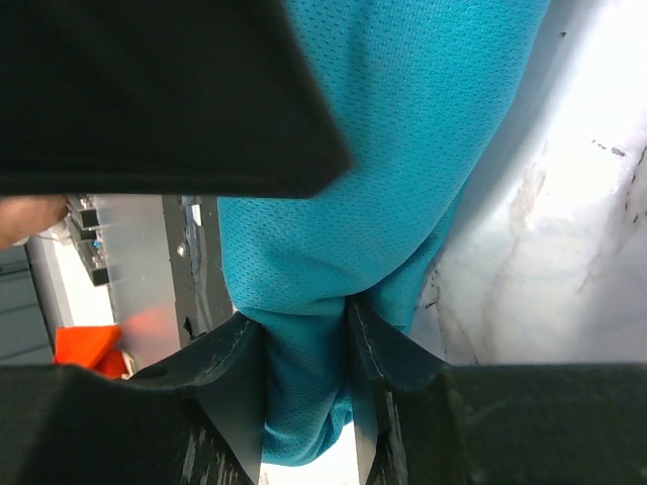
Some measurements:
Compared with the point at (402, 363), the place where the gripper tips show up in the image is higher.
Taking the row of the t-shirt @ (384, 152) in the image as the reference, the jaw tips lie below it.
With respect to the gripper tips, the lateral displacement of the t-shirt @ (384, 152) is 2 cm to the right.
